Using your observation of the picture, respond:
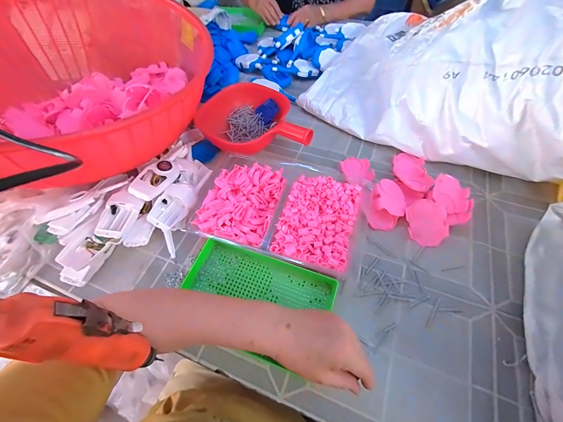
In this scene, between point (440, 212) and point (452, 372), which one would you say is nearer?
point (452, 372)

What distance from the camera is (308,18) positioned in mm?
886

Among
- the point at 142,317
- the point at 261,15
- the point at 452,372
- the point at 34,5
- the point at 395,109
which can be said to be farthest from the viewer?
the point at 261,15

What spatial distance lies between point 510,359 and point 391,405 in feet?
0.626

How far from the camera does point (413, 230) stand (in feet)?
1.532

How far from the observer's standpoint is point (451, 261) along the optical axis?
437mm

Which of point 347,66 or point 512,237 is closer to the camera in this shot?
point 512,237

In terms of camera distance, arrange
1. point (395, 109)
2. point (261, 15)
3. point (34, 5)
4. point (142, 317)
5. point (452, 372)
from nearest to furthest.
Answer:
point (142, 317) < point (452, 372) < point (395, 109) < point (34, 5) < point (261, 15)

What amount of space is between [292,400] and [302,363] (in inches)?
5.42

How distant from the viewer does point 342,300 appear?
0.416 metres

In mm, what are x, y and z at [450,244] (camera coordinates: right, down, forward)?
(313, 63, 448)

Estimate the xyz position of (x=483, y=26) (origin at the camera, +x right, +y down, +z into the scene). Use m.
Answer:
(0.369, -0.337, 0.442)

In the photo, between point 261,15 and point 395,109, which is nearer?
point 395,109

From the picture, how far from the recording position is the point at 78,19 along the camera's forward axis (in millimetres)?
664

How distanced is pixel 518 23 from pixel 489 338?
52.2 centimetres

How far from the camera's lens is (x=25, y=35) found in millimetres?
758

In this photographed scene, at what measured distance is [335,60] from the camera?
70.2 centimetres

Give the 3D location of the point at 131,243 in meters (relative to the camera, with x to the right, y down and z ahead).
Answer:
(-0.293, 0.063, 0.473)

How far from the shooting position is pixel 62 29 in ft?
2.215

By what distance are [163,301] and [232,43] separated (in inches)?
34.52

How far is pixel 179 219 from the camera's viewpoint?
0.491 metres

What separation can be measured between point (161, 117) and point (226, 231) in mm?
226

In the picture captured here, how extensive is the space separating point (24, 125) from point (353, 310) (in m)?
0.872
